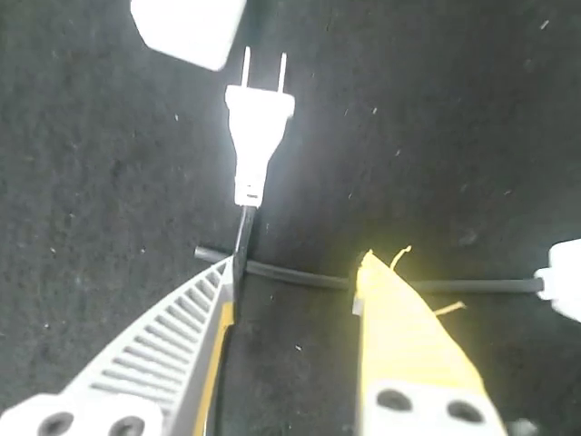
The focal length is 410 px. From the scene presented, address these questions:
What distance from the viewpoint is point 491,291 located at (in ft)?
0.538

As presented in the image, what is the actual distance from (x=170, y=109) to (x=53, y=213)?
5.8 centimetres

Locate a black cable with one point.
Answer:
(300, 277)

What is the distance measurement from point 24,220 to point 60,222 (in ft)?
0.043

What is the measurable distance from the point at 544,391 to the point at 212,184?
0.507 ft

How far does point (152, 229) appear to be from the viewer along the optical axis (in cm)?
15.5

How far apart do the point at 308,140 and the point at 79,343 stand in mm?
114

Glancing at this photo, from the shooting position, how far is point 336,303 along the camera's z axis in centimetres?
15.9

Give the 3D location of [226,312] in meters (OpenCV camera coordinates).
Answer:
(-0.015, 0.028, 0.113)

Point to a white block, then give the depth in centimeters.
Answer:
[192, 27], 13.6 centimeters

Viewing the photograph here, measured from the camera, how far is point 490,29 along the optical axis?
0.538 ft

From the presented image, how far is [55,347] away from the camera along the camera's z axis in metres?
0.153

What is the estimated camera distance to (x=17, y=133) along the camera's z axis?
0.501 ft

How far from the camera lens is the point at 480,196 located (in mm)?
164

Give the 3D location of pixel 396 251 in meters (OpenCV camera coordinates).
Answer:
(0.045, 0.015, 0.161)

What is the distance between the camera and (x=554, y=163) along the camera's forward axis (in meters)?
0.166
